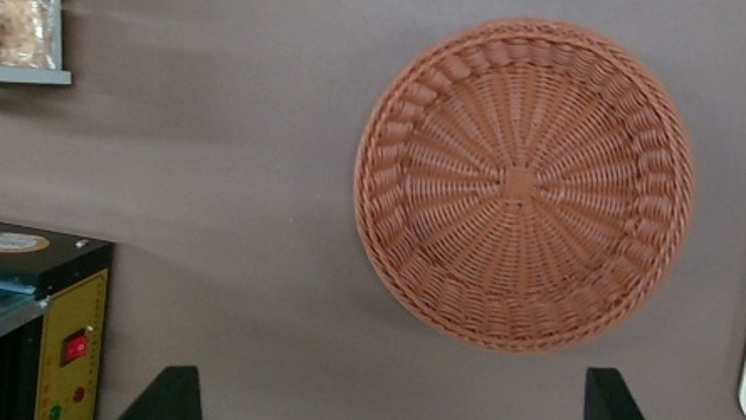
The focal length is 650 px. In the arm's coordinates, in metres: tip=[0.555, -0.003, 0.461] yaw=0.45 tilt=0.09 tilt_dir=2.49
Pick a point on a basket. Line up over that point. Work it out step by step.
Basket: at (526, 158)
Going straight down, the gripper lands at: (451, 184)
Offset right in the picture ≈ 0.070 m
Offset up in the picture ≈ 0.024 m
Picture right, in the arm's axes = (cos(yaw), sin(yaw)) = (cos(0.45), sin(0.45)) = (0.900, 0.435)
Picture up, in the arm's axes = (-sin(yaw), cos(yaw)) = (-0.435, 0.900)
Move = offset right × picture right + offset up × picture up = 0.070 × (0.900, 0.435) + 0.024 × (-0.435, 0.900) = (0.053, 0.052) m
New position = tip + move = (0.555, -0.003) + (0.053, 0.052) = (0.608, 0.049) m
Distance to move = √(0.053² + 0.052²) = 0.074 m
Lined up before moving (within 0.02 m)? 0.074 ≥ 0.02, so no
